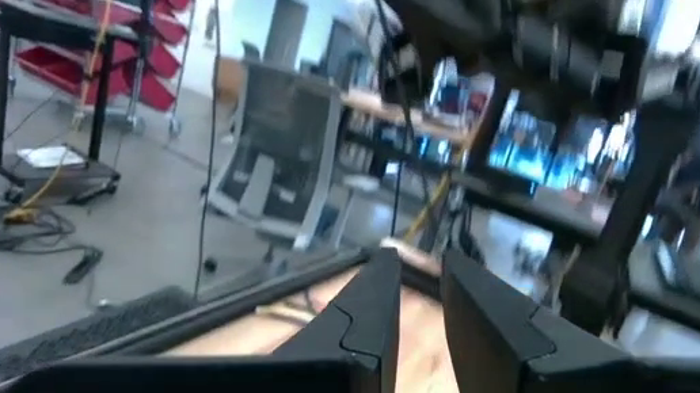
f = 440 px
Query: Tell me the distance between the spot at column 649, row 376 and the spot at column 433, row 377.
[A] 0.56 meters
[B] 0.33 meters
Result: [A]
Query: What is the distance between the camera and the spot at column 433, row 377?
[A] 0.55 meters
[B] 1.04 meters
Result: [A]
Query: Tell me the distance from the viewpoint to the spot at column 649, row 376.
[A] 0.05 meters
[B] 0.03 meters
[C] 0.08 meters
Result: [B]
Query: What is the distance between the spot at column 548, row 313 and the spot at column 182, row 64, measured point to point?
[A] 4.73 meters
[B] 8.79 meters
Result: [A]
Query: Between the spot at column 110, row 271 and the spot at column 508, row 384, how far is it?
[A] 2.40 meters
[B] 1.14 meters
Result: [A]
Query: Does the camera see the spot at column 548, row 313 from a shorter distance than the spot at column 110, row 271?
[A] No
[B] Yes
Result: [B]
